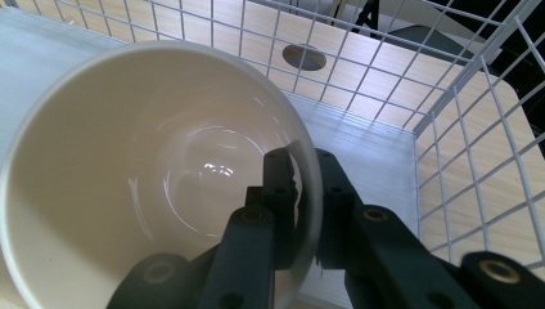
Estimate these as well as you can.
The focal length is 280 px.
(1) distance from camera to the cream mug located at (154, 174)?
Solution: 6.7 in
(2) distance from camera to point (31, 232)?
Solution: 3.8 in
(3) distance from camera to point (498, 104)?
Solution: 5.9 in
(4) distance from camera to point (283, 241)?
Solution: 3.1 in
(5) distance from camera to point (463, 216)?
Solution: 8.1 in
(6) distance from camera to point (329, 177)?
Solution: 3.6 in
